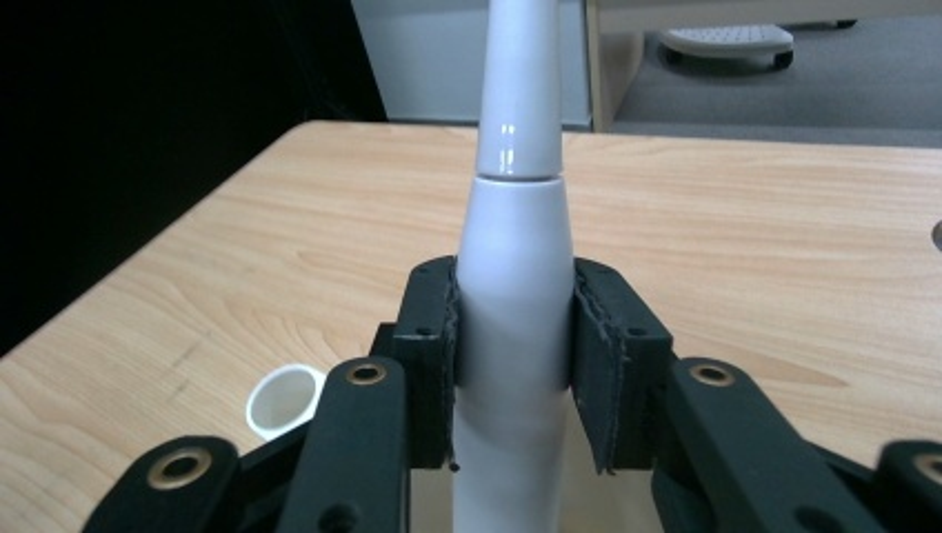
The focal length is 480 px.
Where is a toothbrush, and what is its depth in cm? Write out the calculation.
Pixel: (516, 276)
Edges: (456, 265), (574, 268)
Span in the image = sqrt((574 - 456)^2 + (268 - 265)^2) = 118 px
Real span ≈ 2.2 cm
Depth = focal length * real span / span in the image = 480 * 2.2 / 118 = 8.9 cm
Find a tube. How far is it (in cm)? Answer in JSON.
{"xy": [283, 400], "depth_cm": 25.9}
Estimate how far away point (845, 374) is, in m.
0.205
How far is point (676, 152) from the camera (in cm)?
34.3
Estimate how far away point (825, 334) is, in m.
0.220
